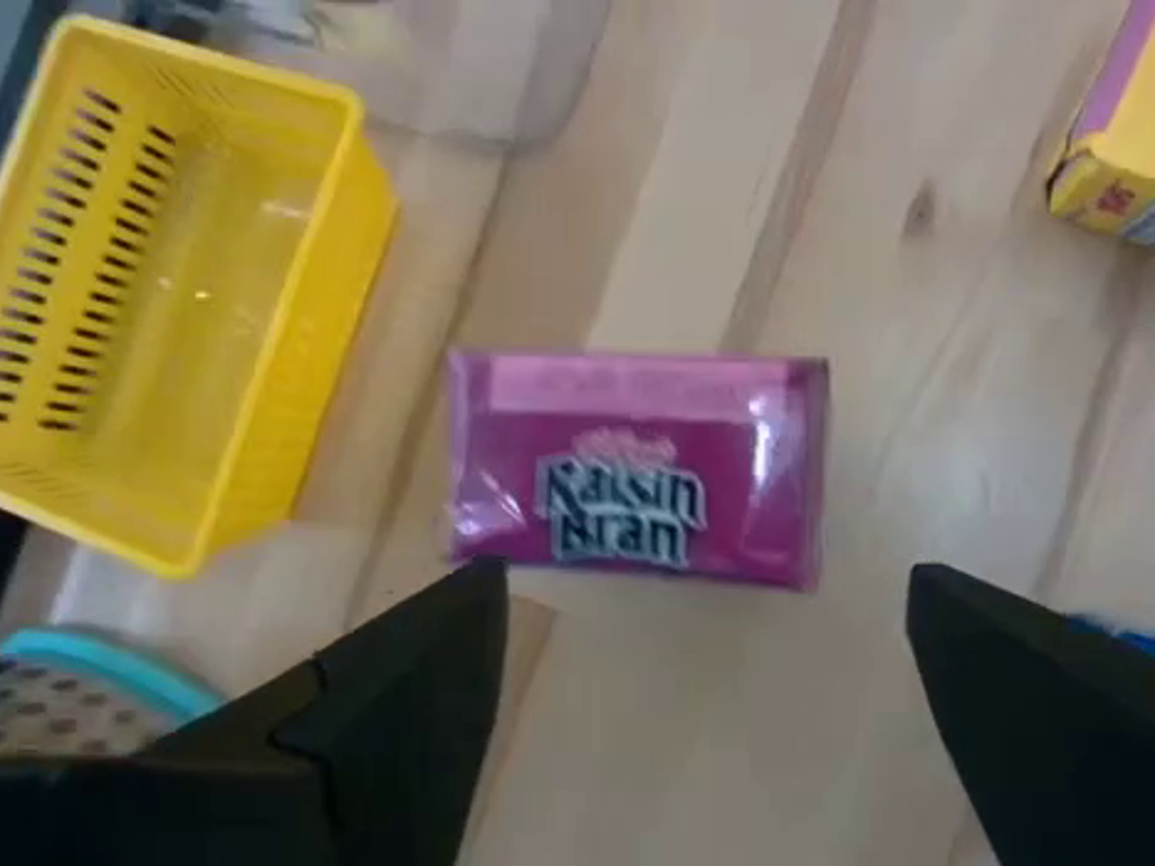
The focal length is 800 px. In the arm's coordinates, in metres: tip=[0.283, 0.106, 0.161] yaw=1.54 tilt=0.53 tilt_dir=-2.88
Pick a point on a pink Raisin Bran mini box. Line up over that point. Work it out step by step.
Pink Raisin Bran mini box: at (641, 471)
Spot straight below the gripper: (725, 590)
Error right in the picture ~ -0.015 m
Error up in the picture ~ 0.021 m
Picture right, in the arm's axes = (cos(yaw), sin(yaw)) = (cos(1.54), sin(1.54)) = (0.031, 1.000)
Picture up, in the arm's axes = (-sin(yaw), cos(yaw)) = (-1.000, 0.031)
Move = error right * picture right + error up * picture up = -0.015 * (0.031, 1.000) + 0.021 * (-1.000, 0.031) = (-0.021, -0.014) m
Target = tip + move = (0.283, 0.106) + (-0.021, -0.014) = (0.262, 0.092) m
Distance to move = sqrt((-0.021)**2 + (-0.014)**2) = 0.025 m
Already lined up (within 0.02 m)? 0.025 >= 0.02, so no
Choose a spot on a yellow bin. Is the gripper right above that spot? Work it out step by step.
Yellow bin: at (137, 283)
Spot straight below the gripper: (725, 590)
Error right in the picture ~ -0.222 m
Error up in the picture ~ 0.109 m
Picture right, in the arm's axes = (cos(yaw), sin(yaw)) = (cos(1.54), sin(1.54)) = (0.031, 1.000)
Picture up, in the arm's axes = (-sin(yaw), cos(yaw)) = (-1.000, 0.031)
Move = error right * picture right + error up * picture up = -0.222 * (0.031, 1.000) + 0.109 * (-1.000, 0.031) = (-0.116, -0.219) m
Target = tip + move = (0.283, 0.106) + (-0.116, -0.219) = (0.167, -0.113) m
Distance to move = sqrt((-0.116)**2 + (-0.219)**2) = 0.248 m
Lined up (within 0.02 m)? 0.248 >= 0.02, so no
